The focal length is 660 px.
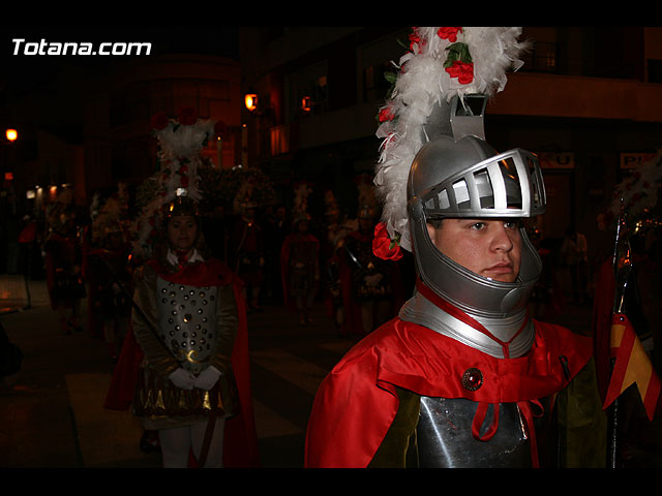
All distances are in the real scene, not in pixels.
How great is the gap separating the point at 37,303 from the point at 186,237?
1448 cm

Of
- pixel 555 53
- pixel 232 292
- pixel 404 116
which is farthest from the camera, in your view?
pixel 555 53

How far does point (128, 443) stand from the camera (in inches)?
234

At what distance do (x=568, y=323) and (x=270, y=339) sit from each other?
5469mm

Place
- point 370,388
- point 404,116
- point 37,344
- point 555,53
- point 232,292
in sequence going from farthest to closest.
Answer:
point 555,53 > point 37,344 > point 232,292 > point 404,116 > point 370,388

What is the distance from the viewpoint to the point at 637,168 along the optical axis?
6746 millimetres

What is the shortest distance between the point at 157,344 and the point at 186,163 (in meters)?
1.44

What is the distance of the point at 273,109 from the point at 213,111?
10.9 m

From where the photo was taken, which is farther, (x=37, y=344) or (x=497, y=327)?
(x=37, y=344)

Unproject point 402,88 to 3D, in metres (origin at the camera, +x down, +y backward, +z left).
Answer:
(-0.61, -2.49, -0.27)

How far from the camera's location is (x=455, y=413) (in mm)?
2145

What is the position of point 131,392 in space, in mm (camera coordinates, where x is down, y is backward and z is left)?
(1040, -4734, 1435)

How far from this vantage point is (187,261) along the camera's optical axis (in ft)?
14.3

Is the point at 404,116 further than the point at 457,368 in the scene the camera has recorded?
Yes

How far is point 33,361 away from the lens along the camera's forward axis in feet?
31.6

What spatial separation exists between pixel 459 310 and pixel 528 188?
17.9 inches

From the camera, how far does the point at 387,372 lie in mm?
2070

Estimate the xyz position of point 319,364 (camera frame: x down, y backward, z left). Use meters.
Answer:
(1.57, -8.88, 0.16)

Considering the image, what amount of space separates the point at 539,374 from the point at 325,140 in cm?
2107

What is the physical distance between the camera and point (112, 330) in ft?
30.5

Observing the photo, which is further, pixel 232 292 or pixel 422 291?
pixel 232 292

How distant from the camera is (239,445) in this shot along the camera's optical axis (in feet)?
14.9

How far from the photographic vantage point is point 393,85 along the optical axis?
2.65m
